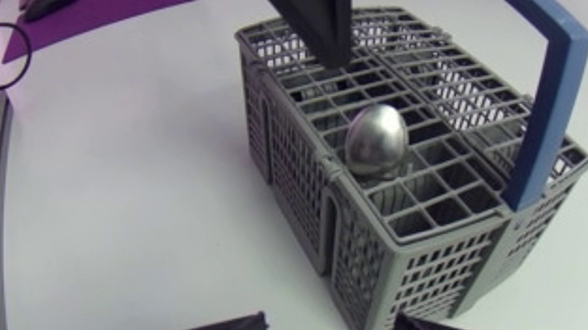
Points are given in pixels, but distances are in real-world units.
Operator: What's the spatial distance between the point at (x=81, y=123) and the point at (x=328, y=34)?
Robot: It comes to 38.5 centimetres.
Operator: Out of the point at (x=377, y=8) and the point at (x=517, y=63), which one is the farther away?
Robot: I think the point at (x=517, y=63).
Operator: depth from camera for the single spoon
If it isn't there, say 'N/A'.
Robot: Estimated at 18.7 centimetres.
